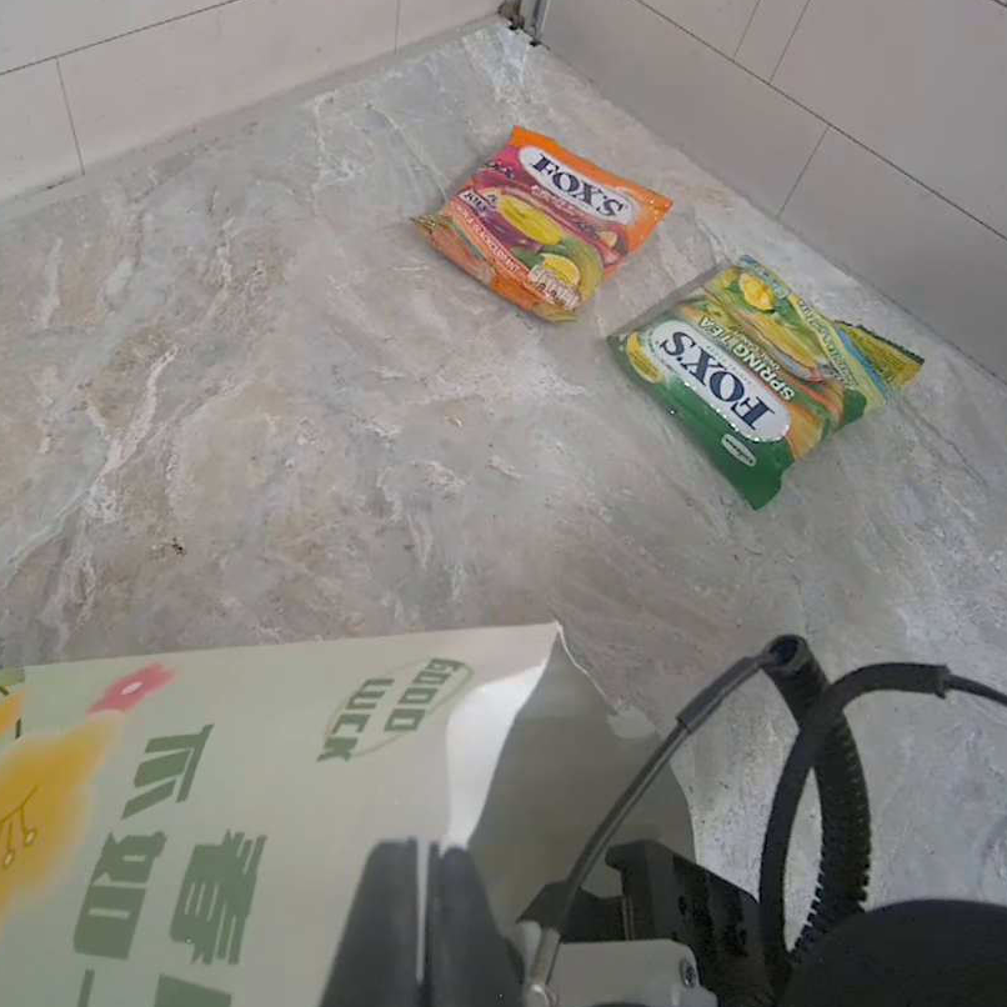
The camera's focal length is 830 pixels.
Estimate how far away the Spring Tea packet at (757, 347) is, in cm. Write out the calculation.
Actual span ≈ 12.0 cm
Edge pixels: (699, 285), (834, 429)
Apparent span = √((834 − 699)² + (429 − 285)²) = 197 px
Distance from the camera = focal length × actual span / apparent span = 830 × 12.0 / 197 = 50.6 cm
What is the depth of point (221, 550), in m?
0.45
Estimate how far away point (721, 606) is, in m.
0.46
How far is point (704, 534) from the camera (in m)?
0.49
